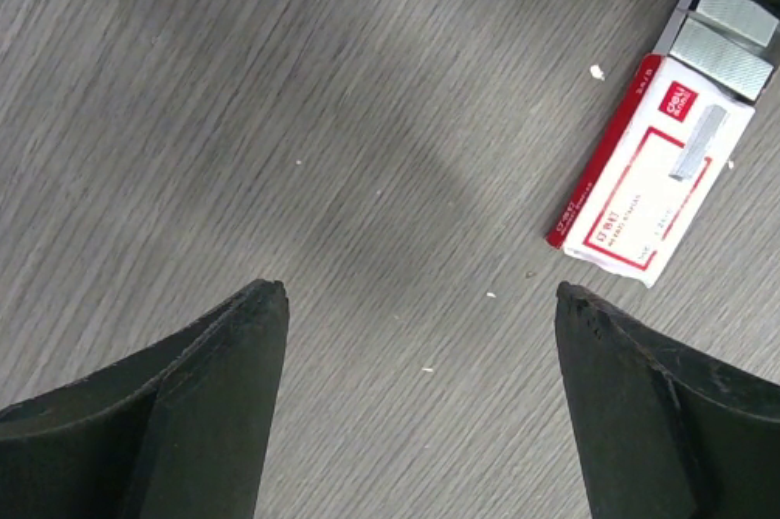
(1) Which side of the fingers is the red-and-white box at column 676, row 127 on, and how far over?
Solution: Looks like 80 mm right.
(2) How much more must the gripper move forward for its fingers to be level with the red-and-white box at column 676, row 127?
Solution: The red-and-white box at column 676, row 127: 61 mm.
